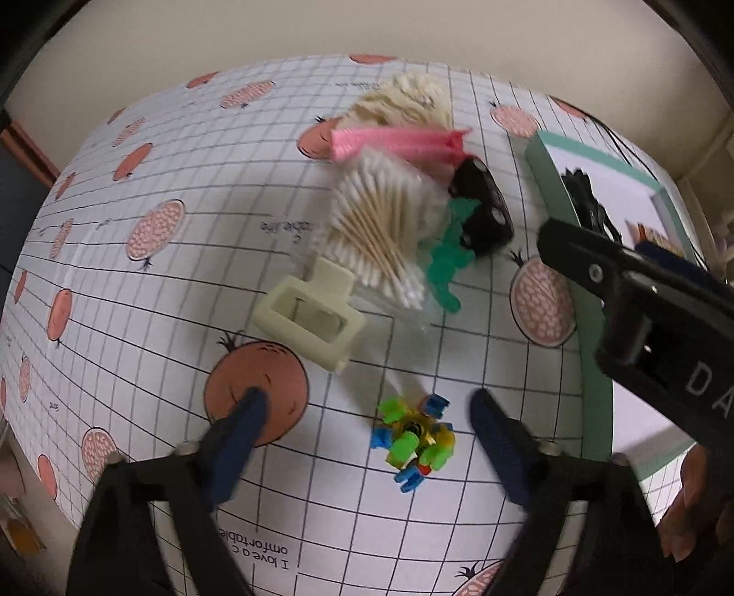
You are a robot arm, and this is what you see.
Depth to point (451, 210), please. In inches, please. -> 5.6
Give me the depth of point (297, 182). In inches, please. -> 7.7
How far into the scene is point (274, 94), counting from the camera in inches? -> 9.5
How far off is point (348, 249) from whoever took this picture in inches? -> 5.7
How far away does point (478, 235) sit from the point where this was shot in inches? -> 6.1
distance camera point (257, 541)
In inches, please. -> 4.9
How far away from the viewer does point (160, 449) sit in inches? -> 5.5
